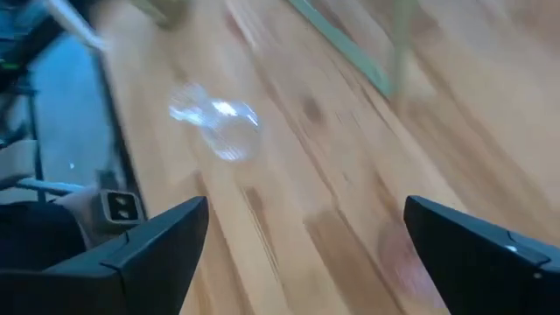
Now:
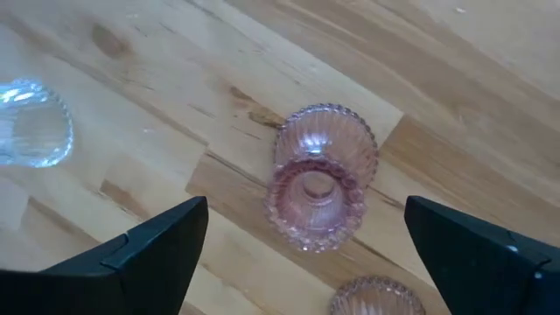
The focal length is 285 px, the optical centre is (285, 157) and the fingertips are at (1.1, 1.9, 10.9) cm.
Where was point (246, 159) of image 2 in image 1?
[359, 224]
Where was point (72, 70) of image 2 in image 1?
[278, 114]
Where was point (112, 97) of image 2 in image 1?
[293, 141]
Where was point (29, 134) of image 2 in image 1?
[227, 137]
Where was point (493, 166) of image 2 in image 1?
out of view
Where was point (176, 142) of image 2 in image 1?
[316, 187]
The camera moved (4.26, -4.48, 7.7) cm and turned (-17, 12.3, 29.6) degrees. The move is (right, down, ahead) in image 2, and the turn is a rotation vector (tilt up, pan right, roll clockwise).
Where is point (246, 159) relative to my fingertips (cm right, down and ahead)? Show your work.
In image 1: (359, 224)
Lens distortion: small
Without the rotation = (359, 224) rotated by (17, -12.3, -29.6) degrees = (299, 113)
Disparity in x = 299 - 246 = 53 px
Pixels from centre = 299 - 285 = 14 px
Depth = (focal length × move right - pixels from centre × move ahead) / disparity = (285 × 4.26 - 14 × 7.7) / 53 = (1214.1 - 107.8) / 53 = 1106.3 / 53 = 20.9 cm
Right of the camera = (x - centre x) × depth / focal length = (246 - 285) × 20.9 / 285 = -2.9 cm
Down from the camera = (y - centre y) × depth / focal length = (159 - 157) × 20.9 / 285 = 0.1 cm
Offset = (right, down, depth) - fingertips = (-2.9, 0.1, 20.9) - (1.1, 1.9, 10.9) = (-4.0, -1.8, 10.0) cm
If I closed now, would that point be between the fingertips? no
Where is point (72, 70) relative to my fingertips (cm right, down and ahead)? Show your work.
In image 1: (278, 114)
Lens distortion: small
Without the rotation = (278, 114) rotated by (17, -12.3, -29.6) degrees = (167, 48)
Disparity in x = 167 - 72 = 95 px
Pixels from centre = 167 - 285 = -118 px
Depth = (focal length × move right - pixels from centre × move ahead) / disparity = (285 × 4.26 - (-118) × 7.7) / 95 = (1214.1 - (-908.6)) / 95 = 2122.7 / 95 = 22.3 cm
Right of the camera ≈ -17.0 cm
Down from the camera ≈ -6.9 cm
Offset = (right, down, depth) - fingertips = (-17.0, -6.9, 22.3) - (1.1, 1.9, 10.9) = (-18.1, -8.8, 11.4) cm
If I closed now, would that point be between the fingertips? no
